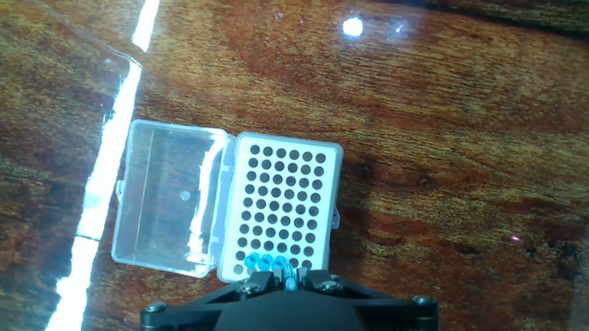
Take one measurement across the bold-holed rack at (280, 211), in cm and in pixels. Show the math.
True size ≈ 20.1 cm
Opposite edges: (117, 193), (338, 218)
Size in the image = √((338 - 117)² + (218 - 193)²) = 222 px
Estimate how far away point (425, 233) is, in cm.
37.5
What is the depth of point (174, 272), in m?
0.379
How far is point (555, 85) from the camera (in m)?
0.376
